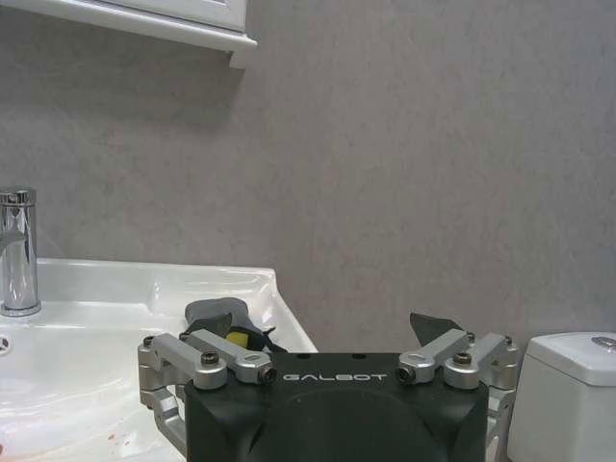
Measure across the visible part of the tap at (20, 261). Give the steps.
Real span ≈ 19.5 cm
Opposite edges: (20, 187), (20, 316)
Span in pixels = 316 − 187 = 129 px
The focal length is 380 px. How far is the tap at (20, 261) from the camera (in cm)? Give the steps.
Distance = focal length × real span ÷ span in pixels = 380 × 19.5 ÷ 129 = 57.4 cm
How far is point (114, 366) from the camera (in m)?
0.552
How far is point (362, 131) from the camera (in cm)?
76.2
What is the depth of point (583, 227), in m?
0.967
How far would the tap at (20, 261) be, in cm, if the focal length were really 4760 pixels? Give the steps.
Distance = focal length × real span ÷ span in pixels = 4760 × 19.5 ÷ 129 = 719.5 cm
